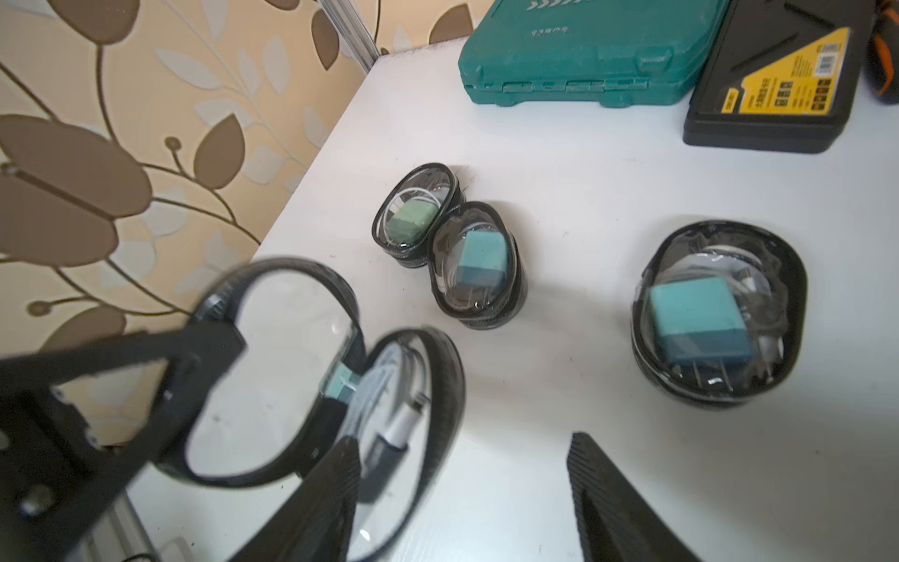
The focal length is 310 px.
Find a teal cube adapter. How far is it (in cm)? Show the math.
Pixel: (700, 326)
Opposite edges: (694, 279), (707, 361)
Apparent span = √((707 - 694)² + (361 - 279)²) = 83 px
Actual span ≈ 4.4 cm
Depth = focal length · actual span / apparent span = 310 · 4.4 / 83 = 16.4 cm
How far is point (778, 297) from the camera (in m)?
0.173
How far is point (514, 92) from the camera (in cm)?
35.5
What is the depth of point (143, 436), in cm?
12.3
